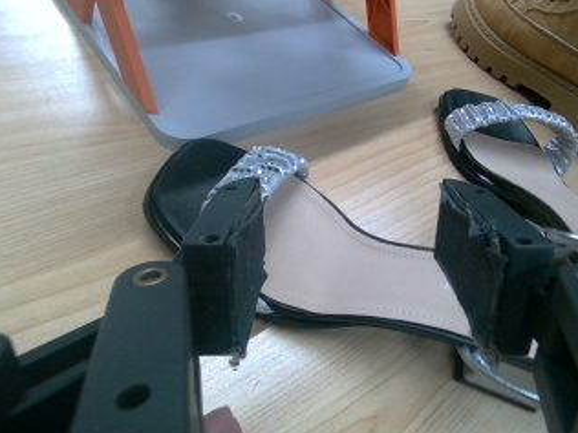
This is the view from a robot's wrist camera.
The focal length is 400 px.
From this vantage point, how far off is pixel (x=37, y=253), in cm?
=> Estimated at 20.1 cm.
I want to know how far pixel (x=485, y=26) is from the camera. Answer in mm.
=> Estimated at 398 mm.
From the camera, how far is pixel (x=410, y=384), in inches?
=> Roughly 7.6 in from the viewpoint.
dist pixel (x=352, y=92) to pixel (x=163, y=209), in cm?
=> Around 18.7 cm, point to point.
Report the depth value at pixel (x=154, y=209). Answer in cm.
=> I'd estimate 20.9 cm.
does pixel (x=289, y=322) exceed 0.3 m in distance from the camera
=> no
